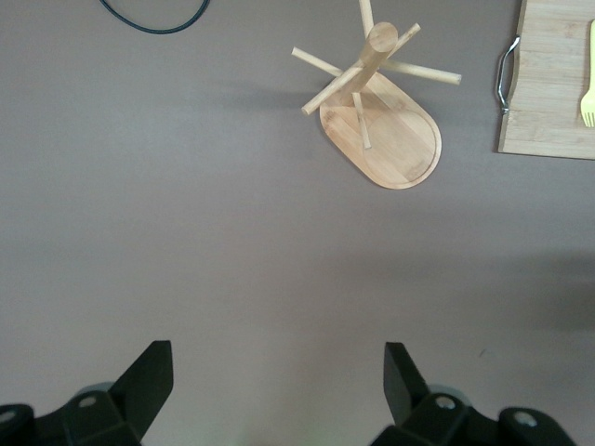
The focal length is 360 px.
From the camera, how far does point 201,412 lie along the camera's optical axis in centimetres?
68.2

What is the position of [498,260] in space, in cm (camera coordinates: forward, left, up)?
(62.8, -34.8, -5.9)

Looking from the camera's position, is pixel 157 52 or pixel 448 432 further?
pixel 157 52

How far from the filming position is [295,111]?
0.591m

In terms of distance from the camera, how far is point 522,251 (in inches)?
24.61

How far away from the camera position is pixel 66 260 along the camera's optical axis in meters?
0.635

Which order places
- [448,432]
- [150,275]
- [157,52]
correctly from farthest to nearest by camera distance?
1. [150,275]
2. [157,52]
3. [448,432]

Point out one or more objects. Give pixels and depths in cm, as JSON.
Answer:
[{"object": "rack", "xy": [376, 111], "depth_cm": 58.2}]

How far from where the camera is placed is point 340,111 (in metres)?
0.582

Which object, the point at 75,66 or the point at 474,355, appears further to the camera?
the point at 474,355

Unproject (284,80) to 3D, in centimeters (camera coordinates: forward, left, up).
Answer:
(58.3, 2.7, 23.8)

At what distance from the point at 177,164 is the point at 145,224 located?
11.9 cm

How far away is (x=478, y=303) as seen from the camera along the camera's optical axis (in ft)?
2.104

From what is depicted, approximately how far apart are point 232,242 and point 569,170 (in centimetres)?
58.5

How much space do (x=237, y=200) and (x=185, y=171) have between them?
100 mm

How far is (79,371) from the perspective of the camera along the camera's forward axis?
670 millimetres

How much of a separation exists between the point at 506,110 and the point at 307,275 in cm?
42.5

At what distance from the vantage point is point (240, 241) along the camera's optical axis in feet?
2.057
